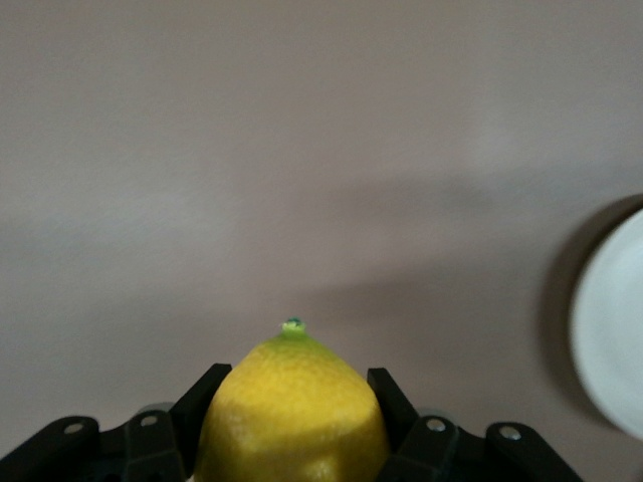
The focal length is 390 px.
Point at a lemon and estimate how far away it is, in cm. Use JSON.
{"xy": [292, 412], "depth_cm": 10.8}
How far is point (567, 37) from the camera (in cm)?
28.5
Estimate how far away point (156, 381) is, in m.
0.298
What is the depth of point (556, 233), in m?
0.298
